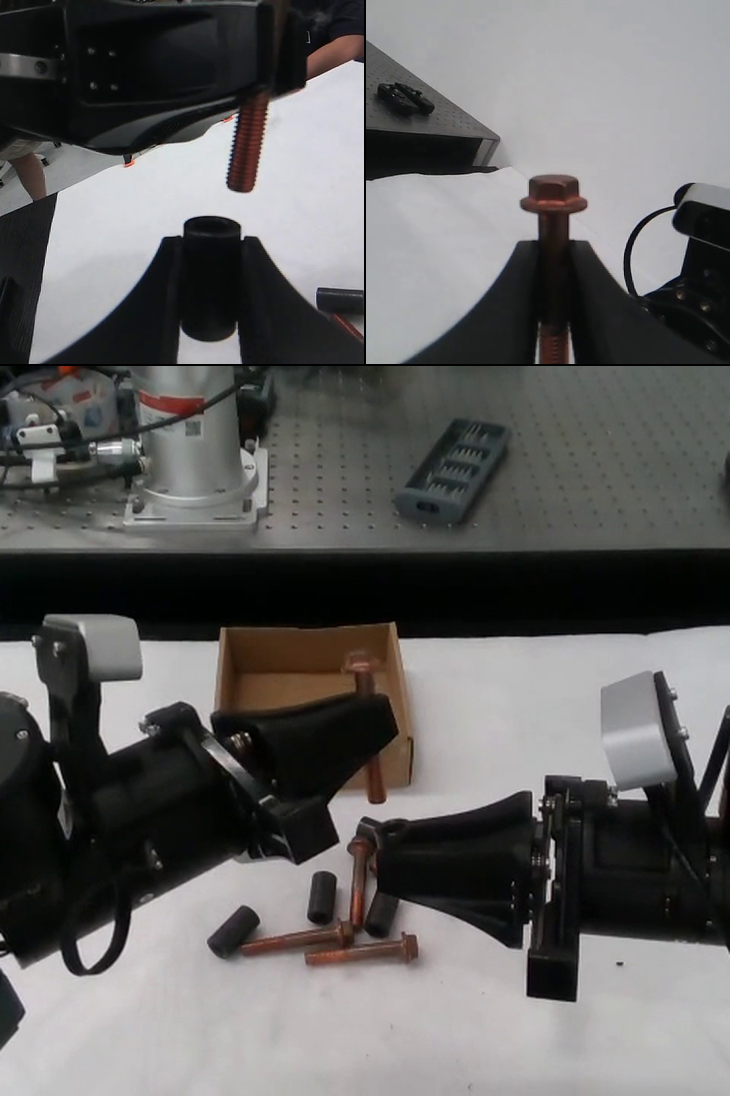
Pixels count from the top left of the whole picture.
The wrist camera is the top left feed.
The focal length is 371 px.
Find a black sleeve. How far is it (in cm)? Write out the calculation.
Pixel: (211, 277)
Opposite edges: (205, 341), (214, 216)
Size in pixels = sqrt((214 - 205)^2 + (341 - 216)^2) = 125 px
Real size: about 3.6 cm
Depth = focal length * real size / size in pixels = 371 * 3.6 / 125 = 10.7 cm
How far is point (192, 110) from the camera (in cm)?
11.2
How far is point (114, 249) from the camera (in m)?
0.46
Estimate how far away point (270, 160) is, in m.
0.52
